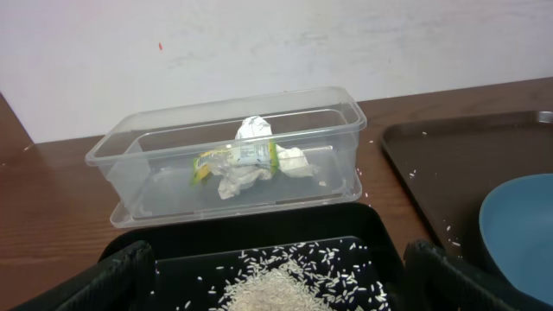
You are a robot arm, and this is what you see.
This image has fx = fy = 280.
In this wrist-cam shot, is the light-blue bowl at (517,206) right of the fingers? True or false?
true
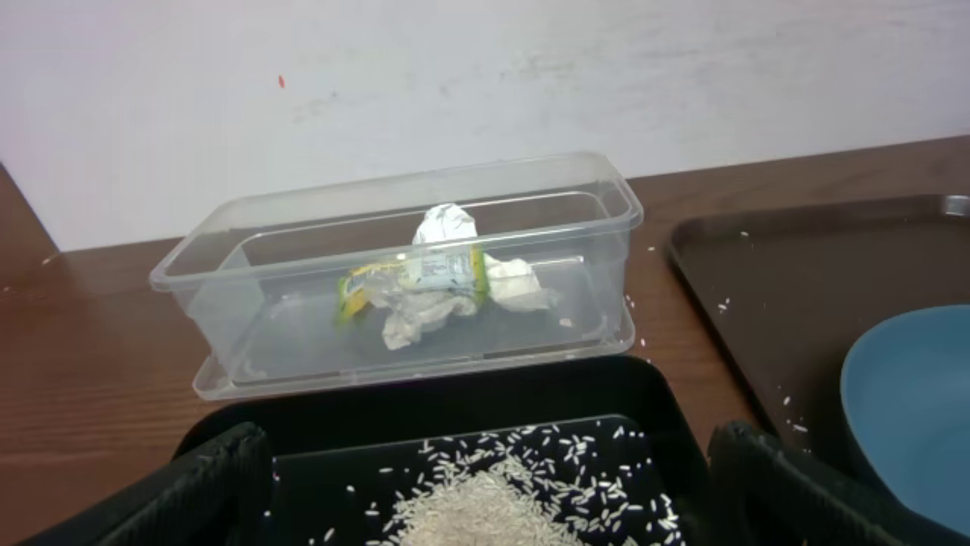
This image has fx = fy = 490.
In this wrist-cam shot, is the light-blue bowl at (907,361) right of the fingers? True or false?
true
